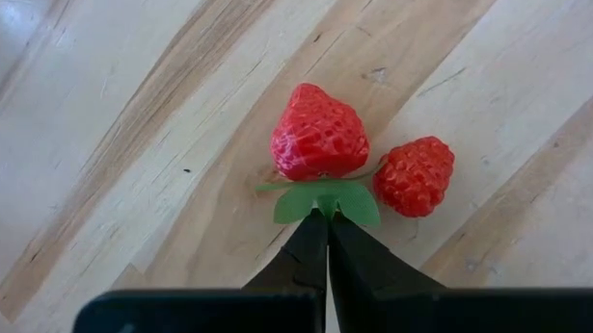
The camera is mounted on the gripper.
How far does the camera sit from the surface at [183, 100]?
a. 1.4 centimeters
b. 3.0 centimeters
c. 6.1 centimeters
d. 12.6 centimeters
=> d
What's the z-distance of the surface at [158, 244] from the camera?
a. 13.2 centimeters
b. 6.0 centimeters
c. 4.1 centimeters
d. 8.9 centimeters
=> a
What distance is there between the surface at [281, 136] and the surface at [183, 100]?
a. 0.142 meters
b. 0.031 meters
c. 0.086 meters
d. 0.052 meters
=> d
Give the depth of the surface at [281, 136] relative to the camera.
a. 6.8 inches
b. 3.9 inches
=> b
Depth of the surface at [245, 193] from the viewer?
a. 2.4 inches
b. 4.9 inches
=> b
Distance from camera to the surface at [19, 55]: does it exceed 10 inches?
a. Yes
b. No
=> b
